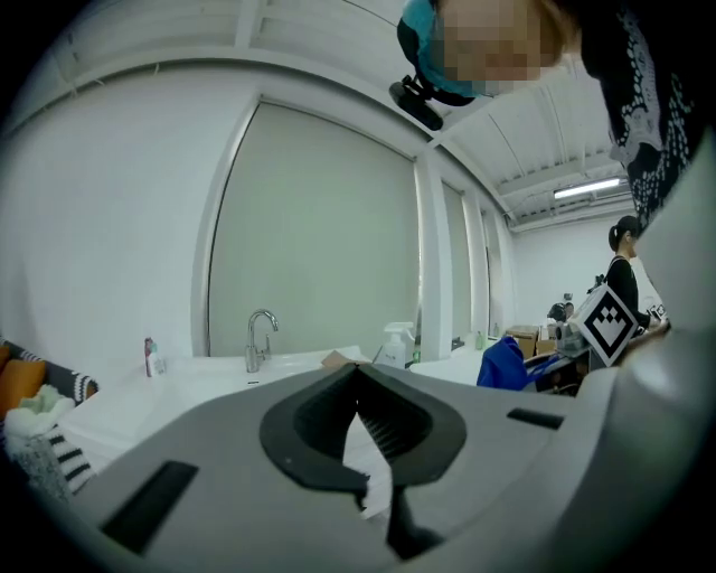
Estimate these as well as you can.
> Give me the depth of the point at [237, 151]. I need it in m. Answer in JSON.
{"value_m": 0.719}
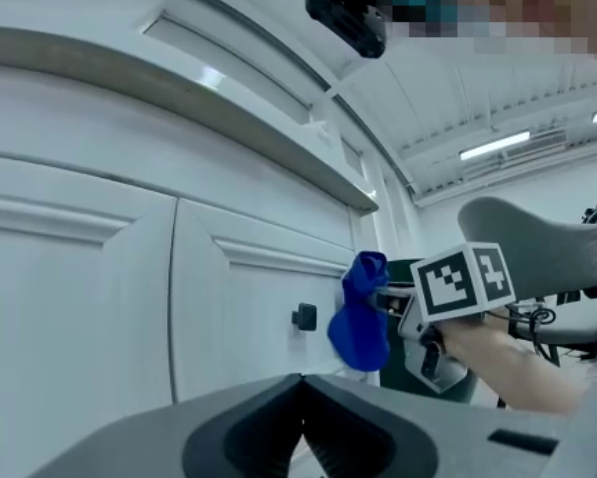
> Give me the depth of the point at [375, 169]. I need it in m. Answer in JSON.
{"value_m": 2.772}
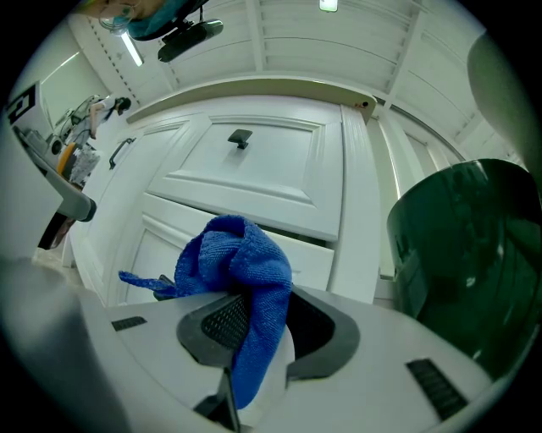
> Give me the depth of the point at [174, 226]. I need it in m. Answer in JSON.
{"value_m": 0.135}
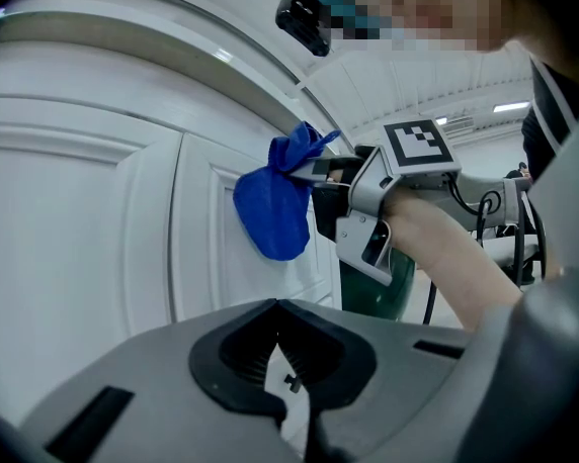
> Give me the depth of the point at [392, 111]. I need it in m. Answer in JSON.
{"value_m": 2.328}
